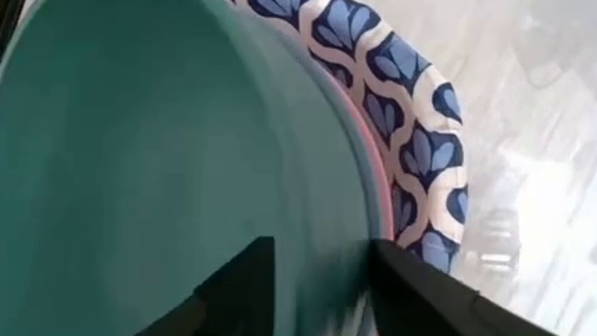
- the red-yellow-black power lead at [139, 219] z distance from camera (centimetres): No red-yellow-black power lead visible
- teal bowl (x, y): [149, 167]
